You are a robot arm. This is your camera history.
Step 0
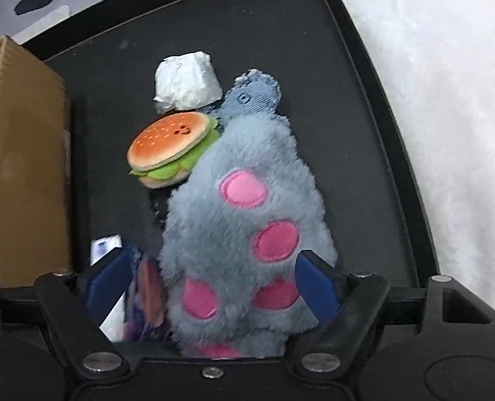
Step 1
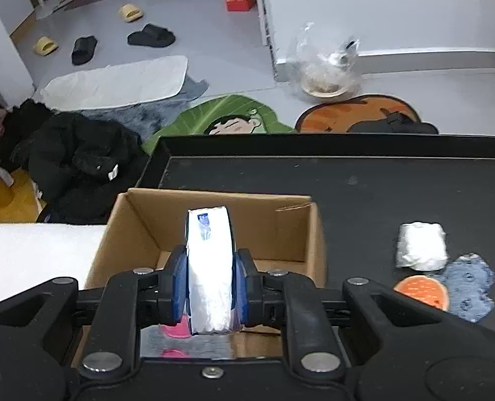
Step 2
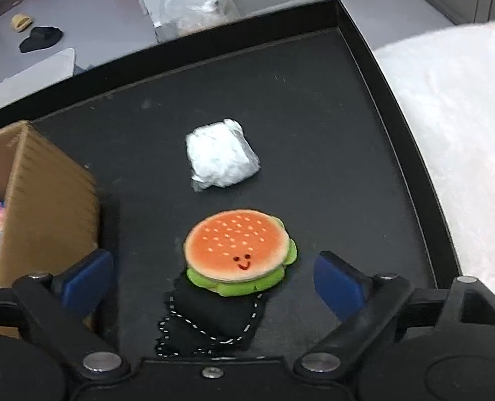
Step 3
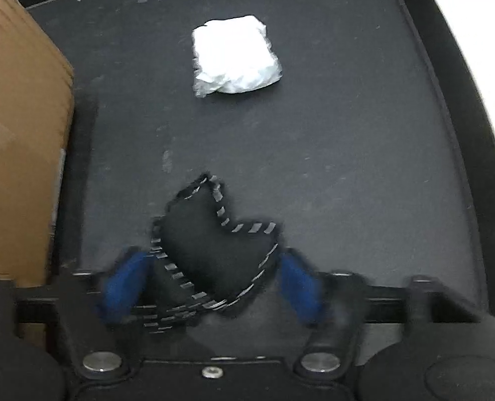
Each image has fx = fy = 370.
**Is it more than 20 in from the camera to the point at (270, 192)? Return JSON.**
{"result": false}

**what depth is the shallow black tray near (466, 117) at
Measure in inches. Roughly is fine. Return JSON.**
{"result_in": 7}

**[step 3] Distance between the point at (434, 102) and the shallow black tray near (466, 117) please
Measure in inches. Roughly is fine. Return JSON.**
{"result_in": 1}

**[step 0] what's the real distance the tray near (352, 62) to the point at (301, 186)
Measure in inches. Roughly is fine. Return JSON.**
{"result_in": 5}

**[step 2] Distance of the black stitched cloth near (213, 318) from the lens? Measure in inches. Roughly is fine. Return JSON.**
{"result_in": 8}

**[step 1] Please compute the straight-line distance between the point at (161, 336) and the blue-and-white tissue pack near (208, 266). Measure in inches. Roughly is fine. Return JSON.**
{"result_in": 6}

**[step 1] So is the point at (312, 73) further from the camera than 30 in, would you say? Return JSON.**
{"result": true}

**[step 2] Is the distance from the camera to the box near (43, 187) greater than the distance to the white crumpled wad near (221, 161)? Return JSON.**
{"result": false}

